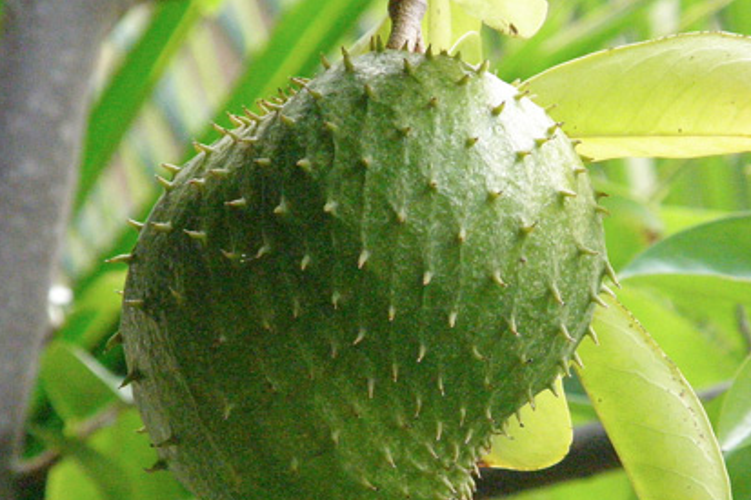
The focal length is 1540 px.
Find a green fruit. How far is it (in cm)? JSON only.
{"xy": [359, 299], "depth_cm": 43.7}
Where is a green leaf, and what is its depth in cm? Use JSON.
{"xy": [686, 99], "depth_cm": 48.7}
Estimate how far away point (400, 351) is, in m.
0.441
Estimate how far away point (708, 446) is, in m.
0.476
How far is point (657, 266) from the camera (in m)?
0.562
